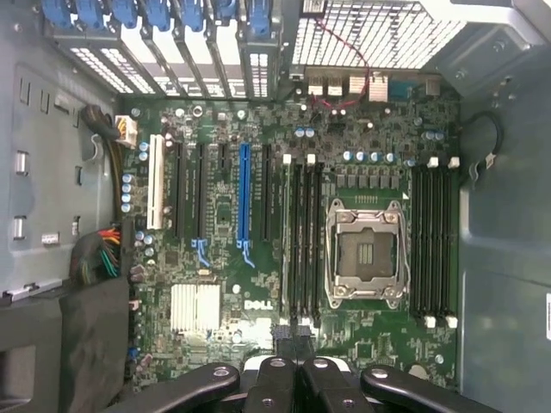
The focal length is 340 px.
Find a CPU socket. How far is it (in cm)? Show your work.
Pixel: (366, 254)
Endpoints: (366, 298), (368, 210)
Span in pixels = √((368 − 366)² + (298 − 210)²) = 88 px
Actual span ≈ 8.3 cm
Distance from the camera = focal length × actual span / span in pixels = 340 × 8.3 / 88 = 32.1 cm
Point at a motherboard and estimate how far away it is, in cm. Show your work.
Pixel: (299, 211)
Endpoints: (136, 239), (456, 237)
Span in pixels = √((456 − 136)² + (239 − 237)²) = 320 px
Actual span ≈ 30.3 cm
Distance from the camera = focal length × actual span / span in pixels = 340 × 30.3 / 320 = 32.2 cm
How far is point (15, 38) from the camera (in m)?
0.19
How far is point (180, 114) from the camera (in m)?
0.32
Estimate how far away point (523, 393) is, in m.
0.24
